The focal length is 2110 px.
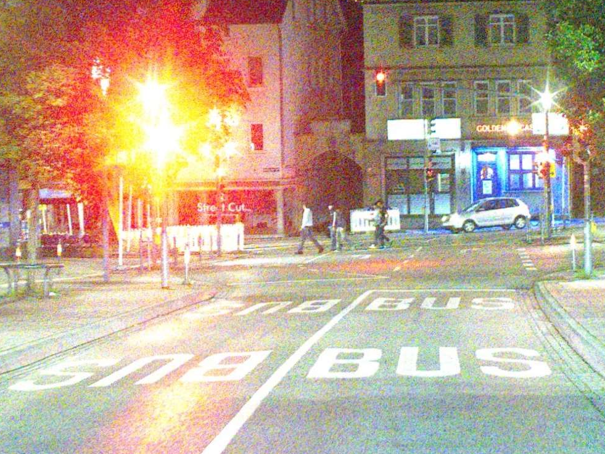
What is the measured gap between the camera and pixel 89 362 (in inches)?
938

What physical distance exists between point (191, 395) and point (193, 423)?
244 cm

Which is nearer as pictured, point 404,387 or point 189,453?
point 189,453

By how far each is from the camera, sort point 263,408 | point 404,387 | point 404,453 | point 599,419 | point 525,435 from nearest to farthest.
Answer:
1. point 404,453
2. point 525,435
3. point 599,419
4. point 263,408
5. point 404,387

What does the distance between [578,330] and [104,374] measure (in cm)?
748

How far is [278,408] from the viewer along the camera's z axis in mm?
16814

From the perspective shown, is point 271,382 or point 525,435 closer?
point 525,435

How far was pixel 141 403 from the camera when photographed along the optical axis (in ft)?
59.1

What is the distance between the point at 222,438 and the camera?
48.5 ft

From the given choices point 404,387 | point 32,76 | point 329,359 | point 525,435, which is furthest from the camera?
point 32,76

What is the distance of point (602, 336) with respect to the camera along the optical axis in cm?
2292

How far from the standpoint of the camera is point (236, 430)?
1527 cm

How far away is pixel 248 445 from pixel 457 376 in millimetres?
5685

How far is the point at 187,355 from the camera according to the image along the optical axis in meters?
24.0

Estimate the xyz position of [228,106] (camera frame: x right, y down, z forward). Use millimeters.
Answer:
(-2442, -3979, 70364)

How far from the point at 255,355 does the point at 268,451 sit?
936 cm

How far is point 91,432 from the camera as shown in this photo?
15.7 metres

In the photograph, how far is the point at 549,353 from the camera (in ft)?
74.7

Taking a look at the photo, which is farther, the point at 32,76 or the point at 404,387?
the point at 32,76

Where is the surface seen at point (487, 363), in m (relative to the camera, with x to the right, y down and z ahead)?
(1.87, 1.37, 21.30)

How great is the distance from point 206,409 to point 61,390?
10.7 feet

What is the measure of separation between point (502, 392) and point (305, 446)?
4126 mm

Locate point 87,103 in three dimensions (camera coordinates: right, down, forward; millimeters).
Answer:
(-3795, -2161, 37631)
